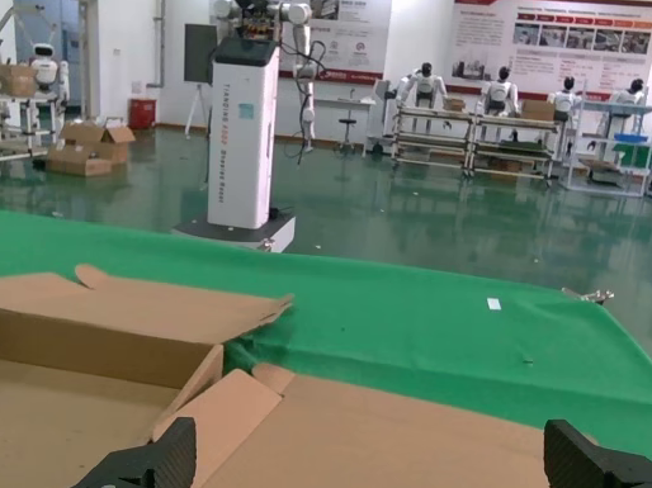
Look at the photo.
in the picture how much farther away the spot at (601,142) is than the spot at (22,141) about 0.78m
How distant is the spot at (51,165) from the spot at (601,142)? about 5.96m
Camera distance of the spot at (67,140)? about 4.90m
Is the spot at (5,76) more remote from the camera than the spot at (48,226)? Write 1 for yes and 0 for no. 1
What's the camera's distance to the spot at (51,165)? about 4.79m
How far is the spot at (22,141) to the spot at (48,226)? about 4.85m
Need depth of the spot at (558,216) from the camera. about 4.50m
